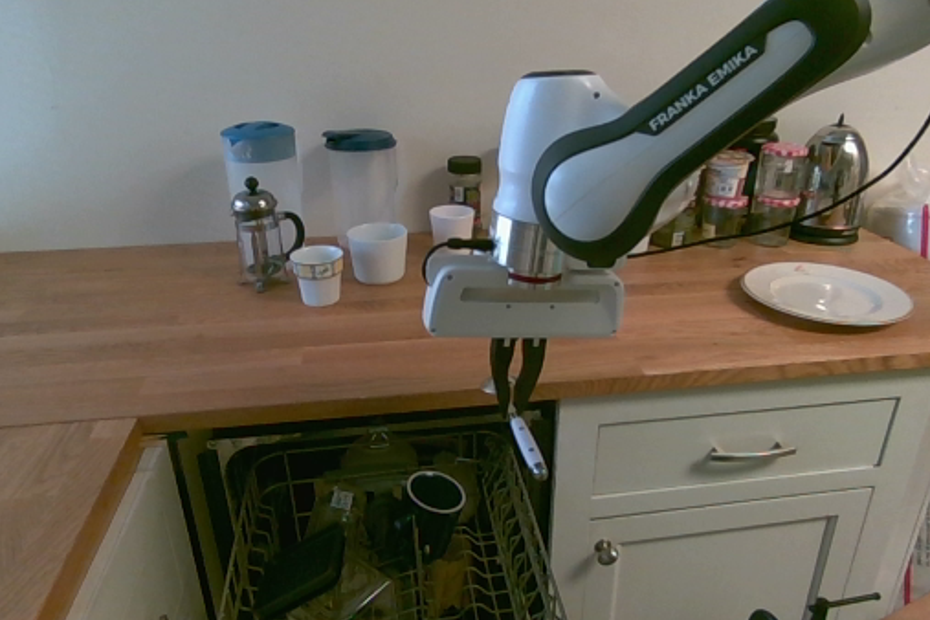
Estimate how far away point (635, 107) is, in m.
0.525
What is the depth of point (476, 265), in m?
0.705
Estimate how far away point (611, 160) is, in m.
0.534
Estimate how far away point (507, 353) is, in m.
0.757
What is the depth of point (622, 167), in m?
0.533
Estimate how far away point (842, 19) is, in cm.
46.4
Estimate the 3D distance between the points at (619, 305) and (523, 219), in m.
0.146
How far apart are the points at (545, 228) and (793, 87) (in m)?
0.198
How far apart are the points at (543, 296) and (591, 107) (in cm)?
18.9
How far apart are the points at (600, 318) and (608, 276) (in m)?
0.050
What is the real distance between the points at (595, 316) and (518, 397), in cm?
12.1
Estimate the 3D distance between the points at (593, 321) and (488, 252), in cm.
13.2
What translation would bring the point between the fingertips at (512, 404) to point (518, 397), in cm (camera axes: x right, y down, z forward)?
0.6, -0.9, -0.7
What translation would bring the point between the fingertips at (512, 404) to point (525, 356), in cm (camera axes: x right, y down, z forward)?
1.1, -5.3, -3.3
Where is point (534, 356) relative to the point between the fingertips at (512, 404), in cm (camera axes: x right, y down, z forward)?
2.1, -5.3, -3.1
